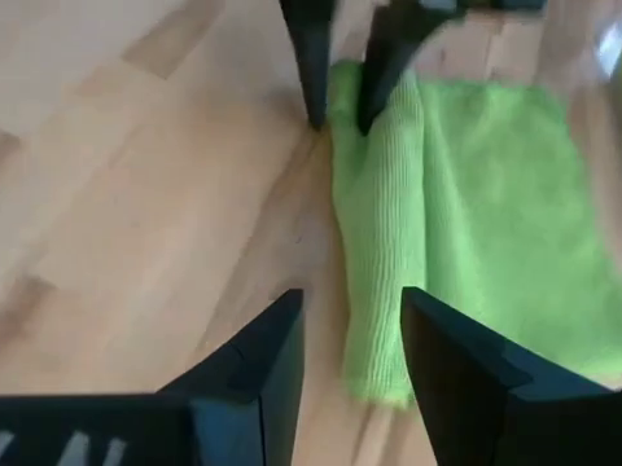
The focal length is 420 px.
Input: Operator check: the thick roll @ [373, 246] left or right of TCP?
Output: Right, no doubt.
Input: If the hand keeps moving straight where it points, how far until the fingertips are level with the thick roll @ [373, 246]?
Output: Roughly 94 mm.
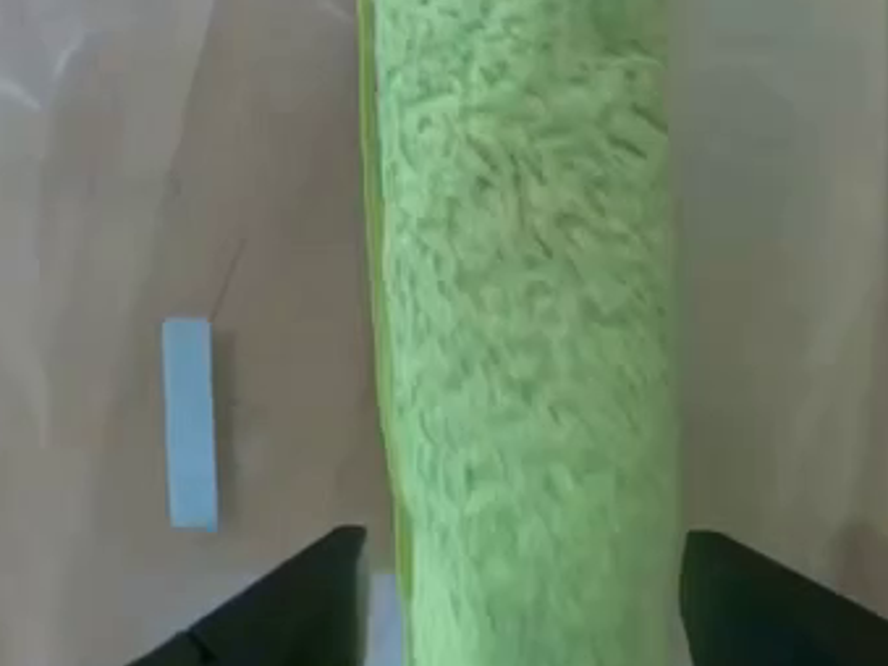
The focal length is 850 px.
Input: If the hand keeps moving straight where it points, how far until the fingertips are level with the roll @ [522, 287]?
Output: Roughly 20 mm.
